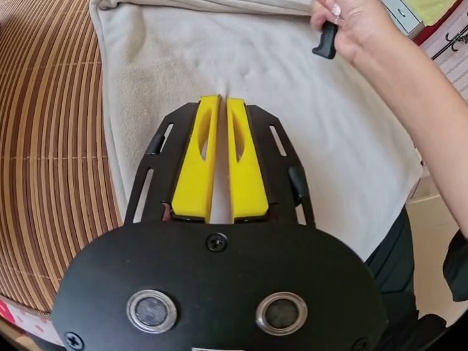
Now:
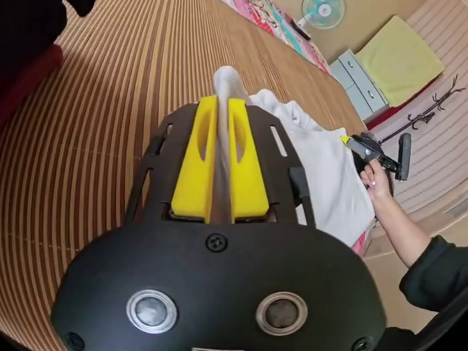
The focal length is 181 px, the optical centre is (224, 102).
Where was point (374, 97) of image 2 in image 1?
[406, 16]
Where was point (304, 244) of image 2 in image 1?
on the gripper
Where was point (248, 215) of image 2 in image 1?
on the gripper
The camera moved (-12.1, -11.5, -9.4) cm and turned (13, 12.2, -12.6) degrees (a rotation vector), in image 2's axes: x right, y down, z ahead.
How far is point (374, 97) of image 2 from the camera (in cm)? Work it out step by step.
Match in image 1: (406, 16)
Lens distortion: too large to triangulate
Estimated depth ≈ 178.9 cm
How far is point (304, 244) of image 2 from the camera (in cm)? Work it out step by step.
Match in image 1: it moves with the camera, so can't triangulate
Estimated depth ≈ 4.4 cm
